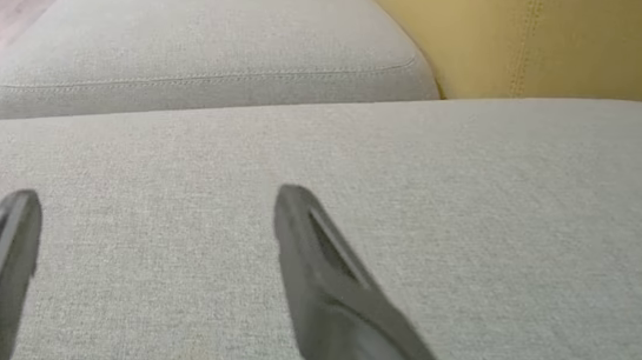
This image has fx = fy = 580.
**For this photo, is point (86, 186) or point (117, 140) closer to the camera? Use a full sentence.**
Depth-wise, of point (86, 186) and point (117, 140), the nearer is point (86, 186).

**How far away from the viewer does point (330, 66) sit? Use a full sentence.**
The estimated depth of point (330, 66) from the camera is 0.693 meters.

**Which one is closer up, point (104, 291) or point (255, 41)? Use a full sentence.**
Weighing point (104, 291) against point (255, 41) for camera distance, the nearer is point (104, 291).

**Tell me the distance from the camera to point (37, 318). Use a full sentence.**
The photo places point (37, 318) at a depth of 0.240 meters.

